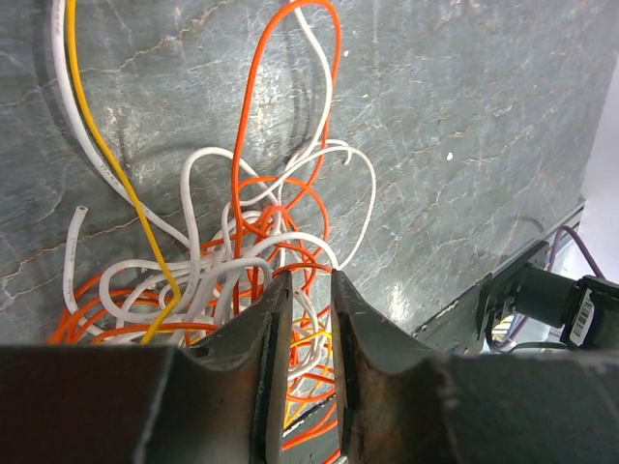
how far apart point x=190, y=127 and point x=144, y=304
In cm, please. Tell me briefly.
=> Between point x=190, y=127 and point x=144, y=304, the distance is 7.0 centimetres.
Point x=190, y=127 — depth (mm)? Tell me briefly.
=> The distance from the camera to point x=190, y=127 is 142 millimetres.
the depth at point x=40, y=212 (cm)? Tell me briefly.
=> In this image, the depth of point x=40, y=212 is roughly 11.7 centimetres.
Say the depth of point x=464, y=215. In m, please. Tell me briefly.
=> Point x=464, y=215 lies at roughly 0.335 metres from the camera.
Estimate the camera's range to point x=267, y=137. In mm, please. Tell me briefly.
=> The z-distance from the camera to point x=267, y=137 is 168 millimetres.
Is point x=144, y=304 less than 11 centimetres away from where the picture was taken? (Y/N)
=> N
